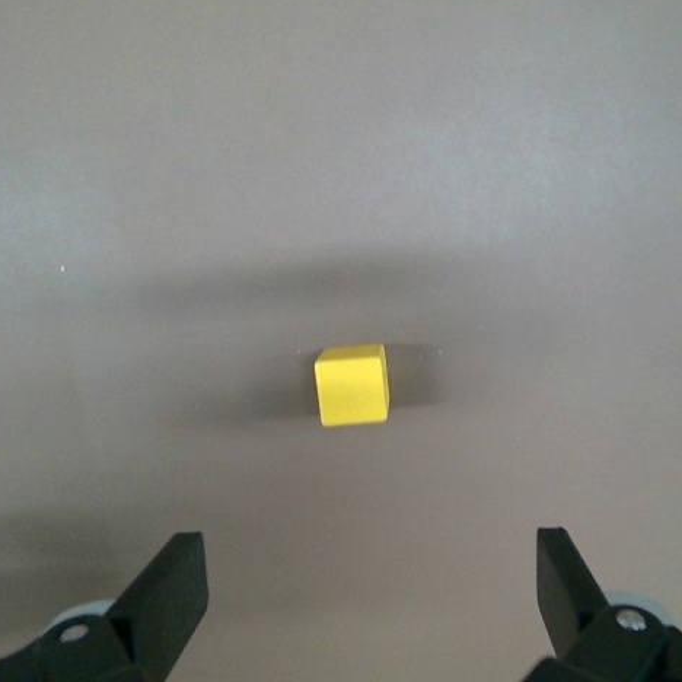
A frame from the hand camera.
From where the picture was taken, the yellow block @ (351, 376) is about 423 millimeters away.
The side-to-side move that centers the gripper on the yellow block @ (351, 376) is 29 millimeters to the left.
